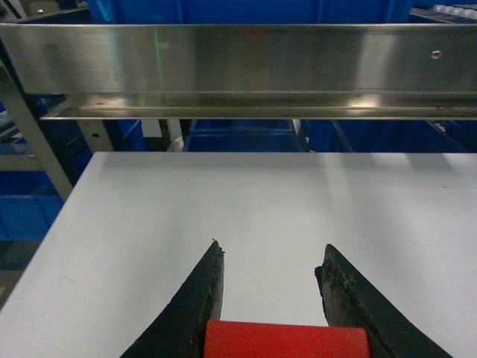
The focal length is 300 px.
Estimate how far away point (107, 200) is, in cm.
37.4
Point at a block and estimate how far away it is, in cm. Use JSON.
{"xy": [287, 340], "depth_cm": 6.2}
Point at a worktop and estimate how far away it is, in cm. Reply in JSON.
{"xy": [246, 209], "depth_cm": 36.0}
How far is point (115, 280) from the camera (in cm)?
29.5
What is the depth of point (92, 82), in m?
0.313
